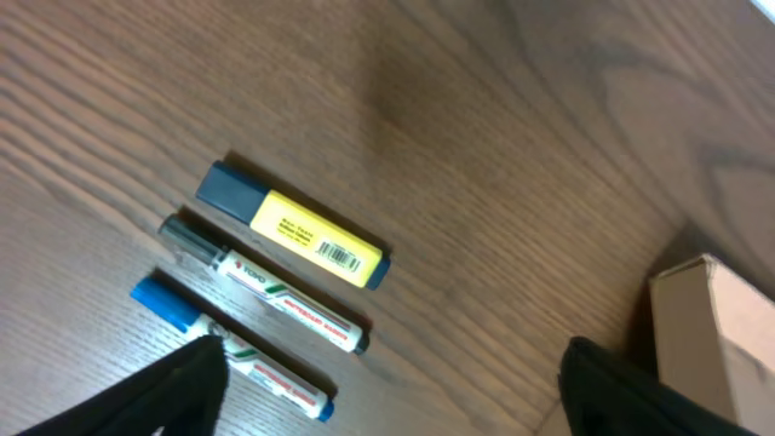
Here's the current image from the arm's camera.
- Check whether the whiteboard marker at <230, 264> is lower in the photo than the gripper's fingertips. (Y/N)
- N
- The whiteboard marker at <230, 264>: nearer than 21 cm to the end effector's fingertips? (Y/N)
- Y
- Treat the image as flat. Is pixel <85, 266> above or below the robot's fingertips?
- above
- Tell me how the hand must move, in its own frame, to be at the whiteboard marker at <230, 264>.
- left: 9.1 cm; down: 5.0 cm; forward: 11.8 cm
